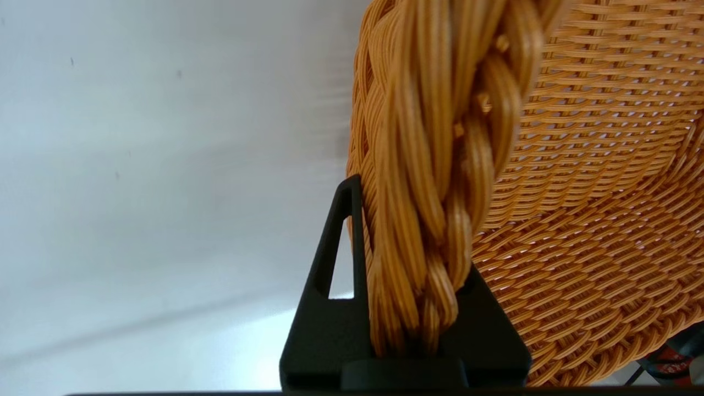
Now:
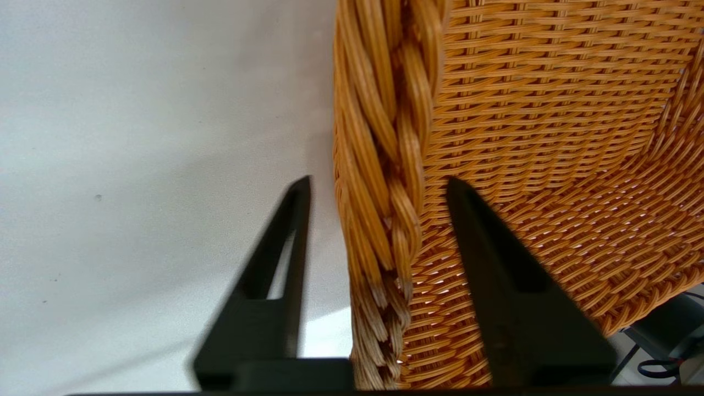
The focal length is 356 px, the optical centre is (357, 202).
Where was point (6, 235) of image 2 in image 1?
[94, 103]
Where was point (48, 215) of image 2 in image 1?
[131, 89]
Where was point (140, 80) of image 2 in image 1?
out of view
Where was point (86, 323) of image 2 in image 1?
[144, 211]
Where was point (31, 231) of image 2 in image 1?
[115, 103]
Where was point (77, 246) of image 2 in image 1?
[149, 126]
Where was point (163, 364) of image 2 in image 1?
[203, 272]
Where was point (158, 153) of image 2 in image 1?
[232, 43]
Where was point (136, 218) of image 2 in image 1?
[204, 107]
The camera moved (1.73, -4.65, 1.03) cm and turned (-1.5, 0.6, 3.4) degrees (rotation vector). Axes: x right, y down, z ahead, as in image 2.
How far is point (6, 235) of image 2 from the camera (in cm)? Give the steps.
In image 1: (94, 103)
Lens distortion: small
With the camera's turn undone = (94, 103) rotated by (1.5, -0.6, -3.4) degrees = (80, 108)
Disparity in y = 108 − 235 = -127 px
Pixels from centre = 108 − 202 = -94 px
Depth = (focal length × move down − pixels from centre × move ahead) / disparity = (356 × (-4.65) − (-94) × 1.03) / (-127) = (-1655.4 − (-96.82)) / (-127) = -1558.58 / (-127) = 12.3 cm
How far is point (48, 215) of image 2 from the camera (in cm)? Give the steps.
In image 1: (131, 89)
Lens distortion: small
With the camera's turn undone = (131, 89) rotated by (1.5, -0.6, -3.4) degrees = (117, 92)
Disparity in y = 92 − 215 = -123 px
Pixels from centre = 92 − 202 = -110 px
Depth = (focal length × move down − pixels from centre × move ahead) / disparity = (356 × (-4.65) − (-110) × 1.03) / (-123) = (-1655.4 − (-113.3)) / (-123) = -1542.1 / (-123) = 12.5 cm
